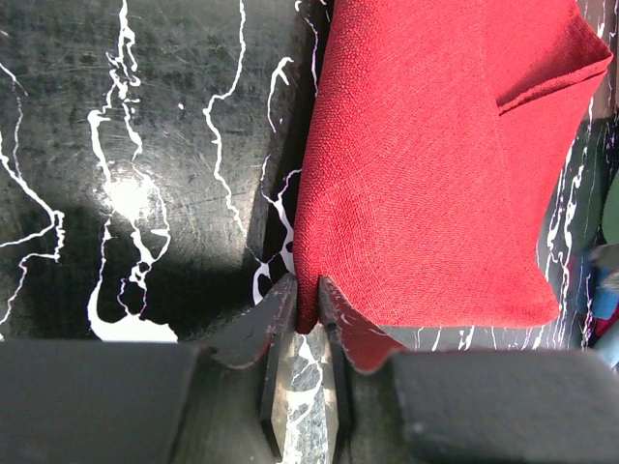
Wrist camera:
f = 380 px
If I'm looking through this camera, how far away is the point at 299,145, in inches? The point at 299,145 sits about 5.8 in away.
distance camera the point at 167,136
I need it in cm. Roughly 11.5 cm.
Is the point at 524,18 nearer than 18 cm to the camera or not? No.
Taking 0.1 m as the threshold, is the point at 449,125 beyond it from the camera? Yes.
